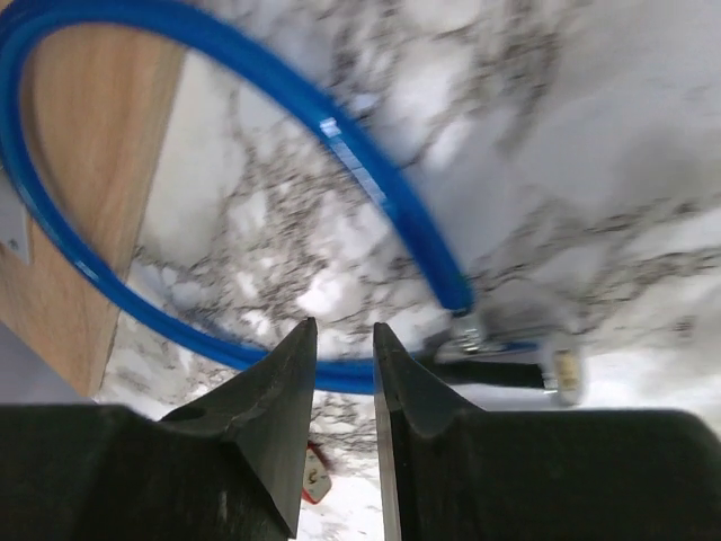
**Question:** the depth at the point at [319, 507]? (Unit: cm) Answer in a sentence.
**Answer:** The point at [319, 507] appears at a camera distance of 32.0 centimetres.

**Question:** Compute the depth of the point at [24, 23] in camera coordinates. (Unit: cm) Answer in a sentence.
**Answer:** Seen from the camera, the point at [24, 23] lies at a depth of 15.0 centimetres.

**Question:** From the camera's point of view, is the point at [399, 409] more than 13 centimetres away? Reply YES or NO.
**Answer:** NO

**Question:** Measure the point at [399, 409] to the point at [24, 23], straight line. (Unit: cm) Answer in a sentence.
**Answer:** Taking depth into account, the point at [399, 409] and the point at [24, 23] are 17.9 centimetres apart.

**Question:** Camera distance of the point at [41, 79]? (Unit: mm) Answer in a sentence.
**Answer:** The distance between the lens and the point at [41, 79] is 183 millimetres.

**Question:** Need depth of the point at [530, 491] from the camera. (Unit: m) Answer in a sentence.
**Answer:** Along the camera's viewing axis, the point at [530, 491] is 0.029 metres out.

